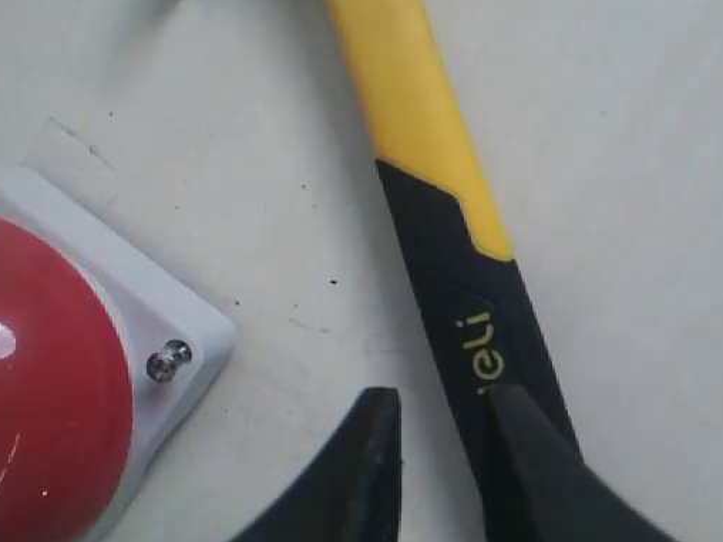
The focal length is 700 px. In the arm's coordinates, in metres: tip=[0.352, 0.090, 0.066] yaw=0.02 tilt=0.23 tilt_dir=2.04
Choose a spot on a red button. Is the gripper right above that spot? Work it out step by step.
Red button: at (56, 376)
Going straight down, the gripper lands at: (461, 341)
Offset right in the picture ~ -0.088 m
Offset up in the picture ~ -0.002 m
Picture right, in the arm's axes = (cos(yaw), sin(yaw)) = (cos(0.02), sin(0.02)) = (1.000, 0.020)
Picture up, in the arm's axes = (-sin(yaw), cos(yaw)) = (-0.020, 1.000)
Move = offset right * picture right + offset up * picture up = -0.088 * (1.000, 0.020) + (-0.002) * (-0.020, 1.000) = (-0.088, -0.004) m
Goal = tip + move = (0.352, 0.090) + (-0.088, -0.004) = (0.264, 0.086) m
Distance to move = sqrt((-0.088)**2 + (-0.004)**2) = 0.088 m
Lined up (within 0.02 m)? 0.088 >= 0.02, so no
